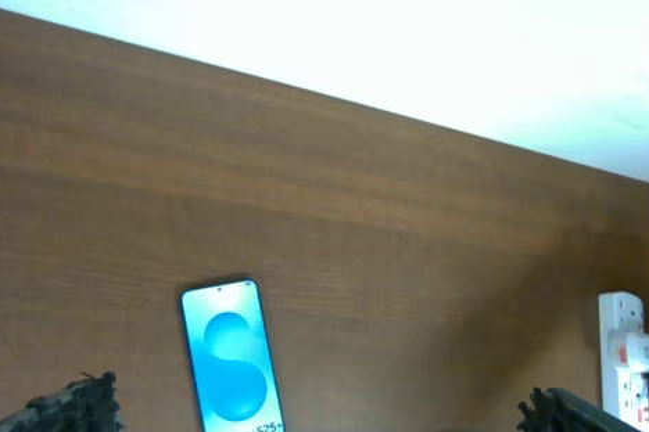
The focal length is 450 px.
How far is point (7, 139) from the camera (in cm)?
39.7
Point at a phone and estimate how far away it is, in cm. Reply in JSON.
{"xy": [233, 369], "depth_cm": 42.9}
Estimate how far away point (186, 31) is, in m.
0.43
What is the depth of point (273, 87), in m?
0.51
